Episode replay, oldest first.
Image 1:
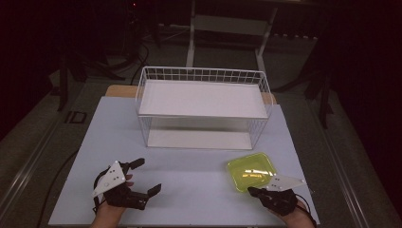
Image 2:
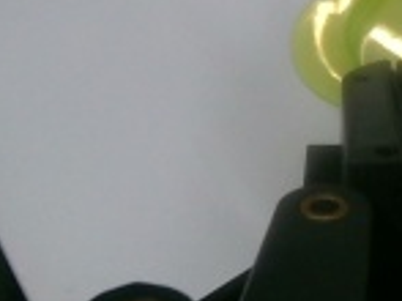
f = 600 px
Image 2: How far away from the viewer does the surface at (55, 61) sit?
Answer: 20.1 cm
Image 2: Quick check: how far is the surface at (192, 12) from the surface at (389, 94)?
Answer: 11.5 cm
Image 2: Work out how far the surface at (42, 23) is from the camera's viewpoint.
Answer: 20.9 cm
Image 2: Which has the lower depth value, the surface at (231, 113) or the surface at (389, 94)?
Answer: The surface at (389, 94)
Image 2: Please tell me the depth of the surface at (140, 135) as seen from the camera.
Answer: 18.4 cm
